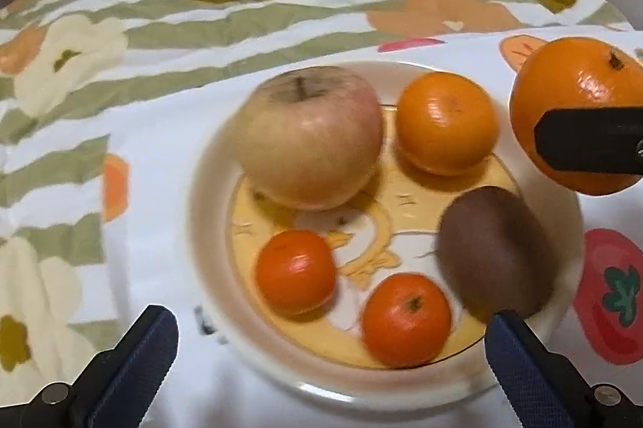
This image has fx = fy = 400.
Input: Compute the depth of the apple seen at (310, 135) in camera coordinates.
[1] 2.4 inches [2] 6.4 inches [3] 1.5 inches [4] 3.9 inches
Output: [2]
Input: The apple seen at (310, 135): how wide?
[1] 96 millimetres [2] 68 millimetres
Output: [2]
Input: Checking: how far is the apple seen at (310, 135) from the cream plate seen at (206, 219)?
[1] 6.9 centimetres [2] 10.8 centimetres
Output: [1]
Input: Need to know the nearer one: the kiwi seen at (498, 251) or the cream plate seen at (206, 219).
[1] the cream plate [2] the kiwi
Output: [2]
